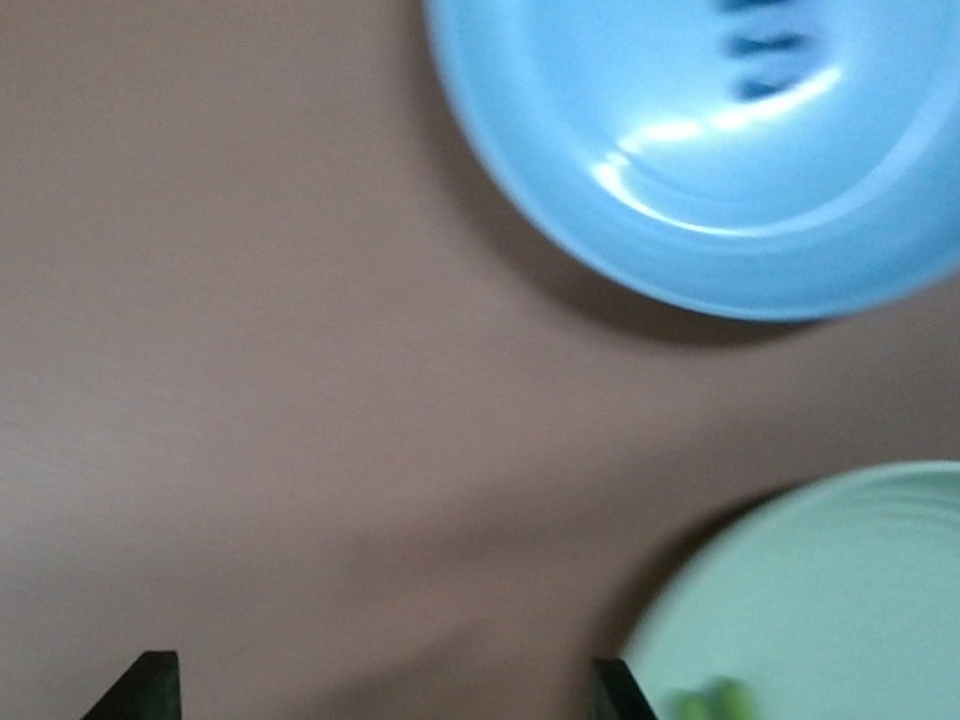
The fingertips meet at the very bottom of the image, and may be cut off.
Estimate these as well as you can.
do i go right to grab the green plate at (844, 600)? Yep.
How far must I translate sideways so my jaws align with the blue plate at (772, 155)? 12.0cm right, more or less.
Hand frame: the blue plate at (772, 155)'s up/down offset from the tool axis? Should be 14.4cm up.
